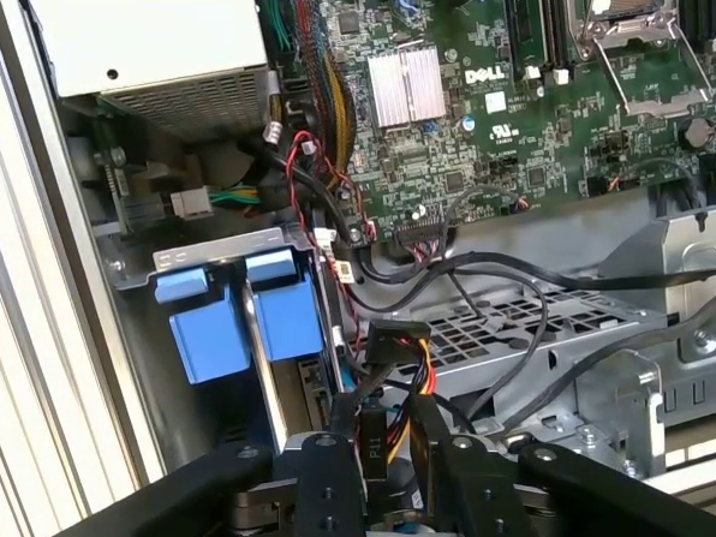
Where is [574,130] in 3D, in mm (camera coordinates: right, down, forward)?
(148, -94, 325)

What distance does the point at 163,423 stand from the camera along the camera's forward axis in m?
0.182

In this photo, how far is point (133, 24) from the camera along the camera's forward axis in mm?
139

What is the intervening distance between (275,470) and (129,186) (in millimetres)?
120

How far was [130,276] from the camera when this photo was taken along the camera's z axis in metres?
0.162

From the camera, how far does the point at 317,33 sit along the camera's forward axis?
22.0cm

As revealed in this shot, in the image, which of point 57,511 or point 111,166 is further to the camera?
point 57,511

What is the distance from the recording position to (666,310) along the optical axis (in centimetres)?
26.7

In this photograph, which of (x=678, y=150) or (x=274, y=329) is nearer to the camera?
(x=274, y=329)

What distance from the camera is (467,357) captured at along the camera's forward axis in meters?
0.261

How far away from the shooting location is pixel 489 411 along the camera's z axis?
0.834 ft

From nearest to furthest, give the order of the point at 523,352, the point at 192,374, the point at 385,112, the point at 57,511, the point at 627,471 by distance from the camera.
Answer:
the point at 192,374
the point at 627,471
the point at 523,352
the point at 385,112
the point at 57,511

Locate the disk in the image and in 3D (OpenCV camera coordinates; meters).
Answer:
[291, 399], at (-0.026, 0.050, 0.180)

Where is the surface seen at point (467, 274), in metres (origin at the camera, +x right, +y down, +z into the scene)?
(0.078, 0.004, 0.338)

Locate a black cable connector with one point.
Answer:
(376, 445)

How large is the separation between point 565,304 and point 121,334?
26.1 cm

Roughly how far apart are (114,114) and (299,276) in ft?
0.293

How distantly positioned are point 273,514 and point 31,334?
285 millimetres

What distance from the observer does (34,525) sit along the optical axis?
0.326 meters
